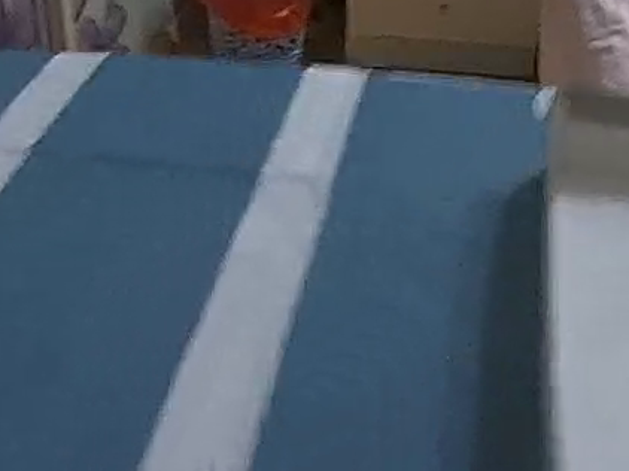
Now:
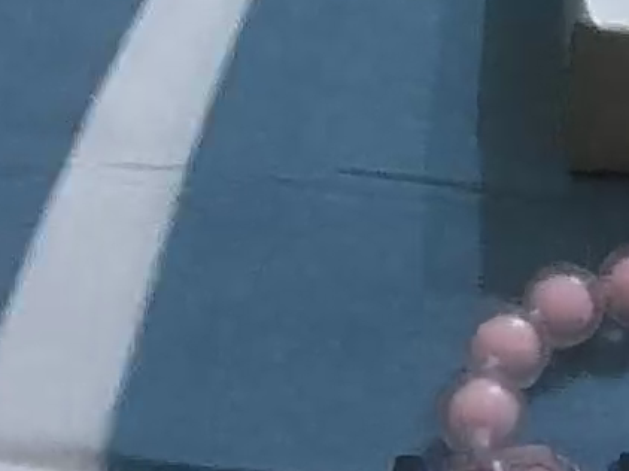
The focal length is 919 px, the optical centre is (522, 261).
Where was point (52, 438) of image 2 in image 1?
out of view
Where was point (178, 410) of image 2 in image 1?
out of view
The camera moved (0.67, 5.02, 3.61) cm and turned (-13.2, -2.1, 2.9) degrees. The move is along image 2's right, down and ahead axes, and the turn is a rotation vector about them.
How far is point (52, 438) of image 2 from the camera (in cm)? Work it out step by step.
In image 1: out of view, so can't triangulate
Depth ≈ 13.3 cm
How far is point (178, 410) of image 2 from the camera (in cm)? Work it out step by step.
In image 1: out of view, so can't triangulate
Depth ≈ 13.9 cm
